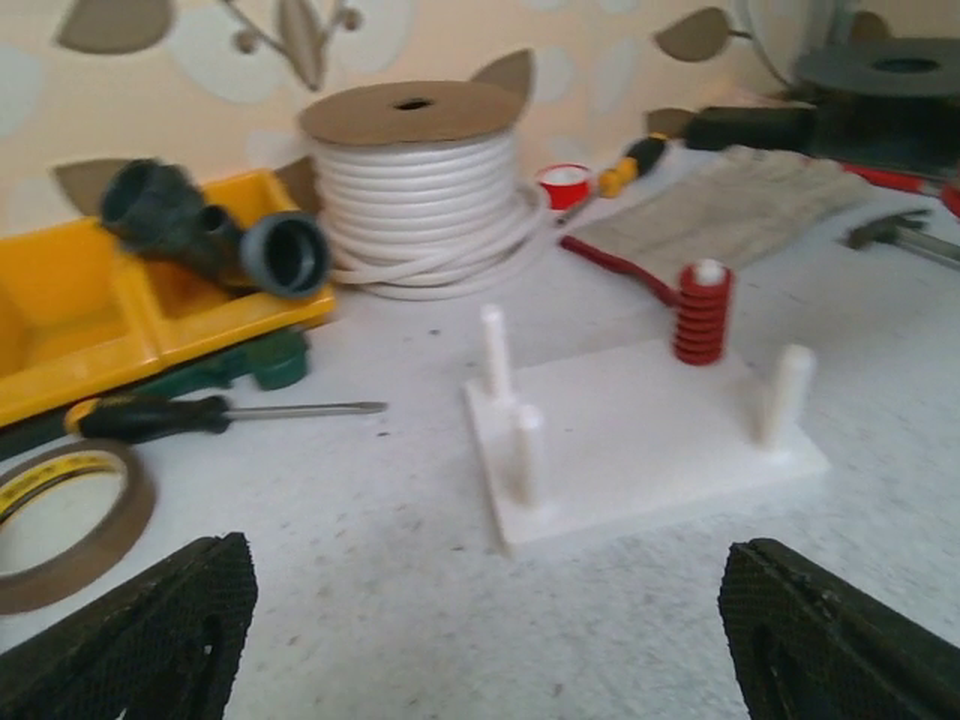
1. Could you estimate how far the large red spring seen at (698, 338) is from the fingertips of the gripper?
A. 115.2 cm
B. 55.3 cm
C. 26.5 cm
C. 26.5 cm
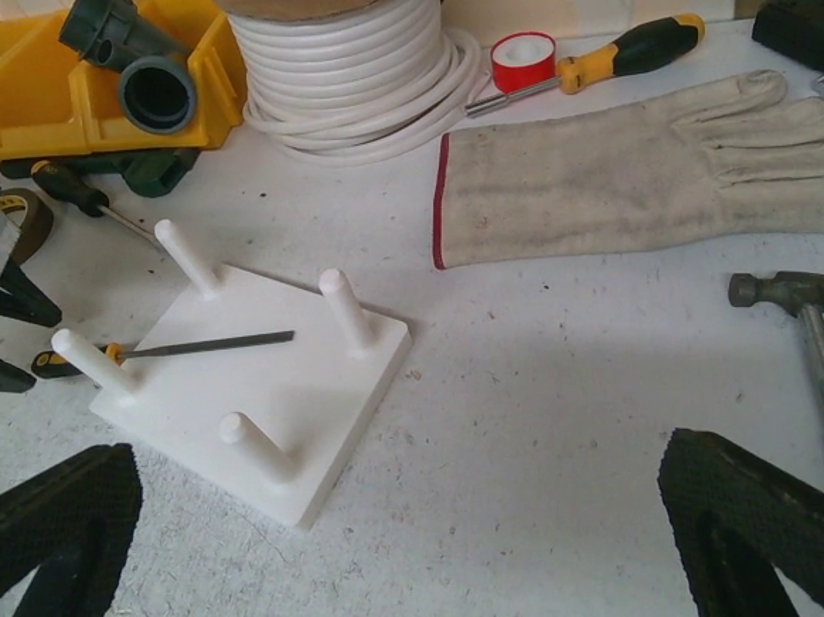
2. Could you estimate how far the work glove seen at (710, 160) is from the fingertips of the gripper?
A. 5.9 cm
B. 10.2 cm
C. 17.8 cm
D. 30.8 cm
D. 30.8 cm
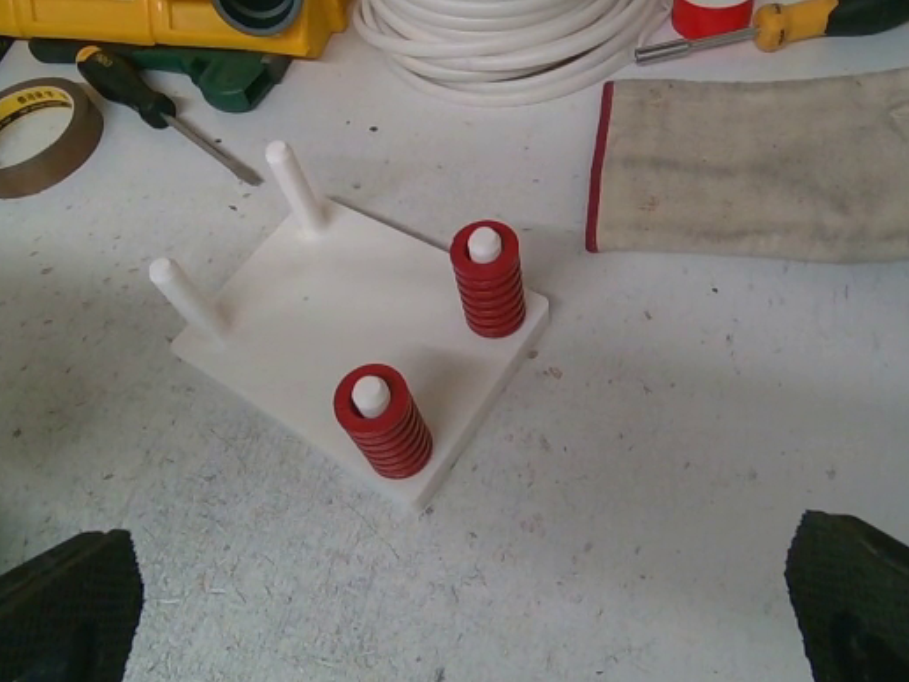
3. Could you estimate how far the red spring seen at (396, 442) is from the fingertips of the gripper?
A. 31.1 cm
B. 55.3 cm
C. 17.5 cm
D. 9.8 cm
C. 17.5 cm
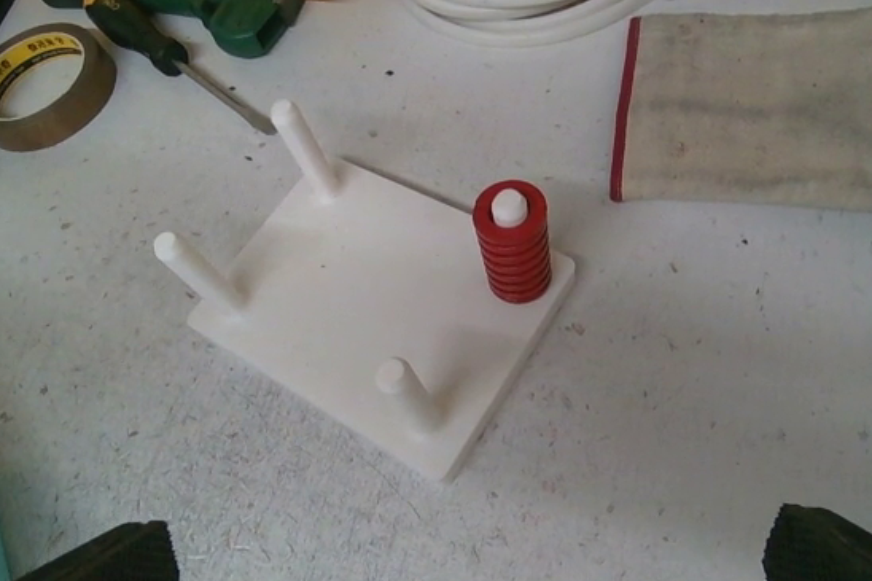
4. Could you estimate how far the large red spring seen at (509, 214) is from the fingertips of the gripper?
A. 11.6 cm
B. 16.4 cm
B. 16.4 cm
